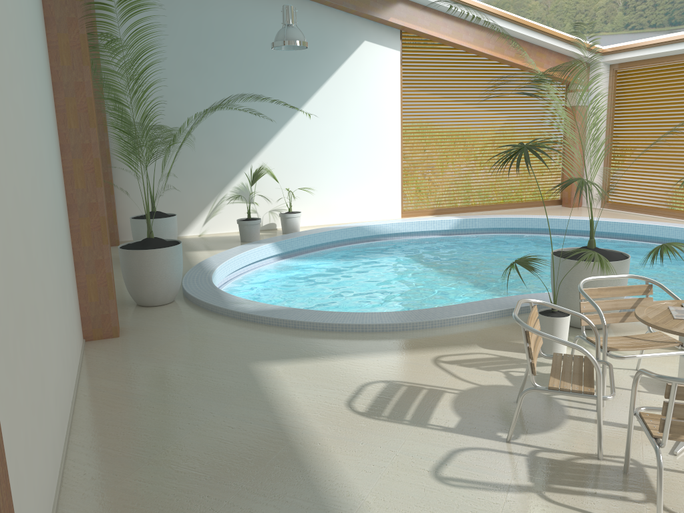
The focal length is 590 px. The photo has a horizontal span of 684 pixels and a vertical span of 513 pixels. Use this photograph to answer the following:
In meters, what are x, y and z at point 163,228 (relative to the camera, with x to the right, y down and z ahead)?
(-2.54, -0.40, 8.45)

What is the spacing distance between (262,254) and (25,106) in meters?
5.99

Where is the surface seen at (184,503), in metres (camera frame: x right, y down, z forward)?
(-0.78, 1.22, 2.92)

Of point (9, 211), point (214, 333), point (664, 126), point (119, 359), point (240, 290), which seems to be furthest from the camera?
point (664, 126)

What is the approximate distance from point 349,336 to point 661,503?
2979mm

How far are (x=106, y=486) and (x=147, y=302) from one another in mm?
3385

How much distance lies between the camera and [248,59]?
10459 millimetres

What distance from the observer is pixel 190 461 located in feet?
10.8

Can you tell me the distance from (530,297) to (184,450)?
154 inches

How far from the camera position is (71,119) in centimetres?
493

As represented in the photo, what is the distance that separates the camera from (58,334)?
371cm

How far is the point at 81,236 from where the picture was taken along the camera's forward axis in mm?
5127

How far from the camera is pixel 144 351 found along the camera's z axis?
5.02 metres

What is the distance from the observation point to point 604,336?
12.3 feet

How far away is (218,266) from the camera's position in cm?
782

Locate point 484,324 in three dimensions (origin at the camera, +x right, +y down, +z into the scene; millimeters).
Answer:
(1316, 632, 5464)

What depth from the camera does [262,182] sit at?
431 inches

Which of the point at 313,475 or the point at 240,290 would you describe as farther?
the point at 240,290

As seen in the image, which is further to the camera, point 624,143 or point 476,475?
point 624,143

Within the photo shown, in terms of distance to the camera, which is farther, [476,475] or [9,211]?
[476,475]

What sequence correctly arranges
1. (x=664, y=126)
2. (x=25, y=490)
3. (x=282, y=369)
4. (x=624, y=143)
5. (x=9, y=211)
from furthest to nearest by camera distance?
(x=624, y=143) → (x=664, y=126) → (x=282, y=369) → (x=9, y=211) → (x=25, y=490)

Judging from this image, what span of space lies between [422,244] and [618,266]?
5.84m

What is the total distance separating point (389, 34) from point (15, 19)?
896 cm
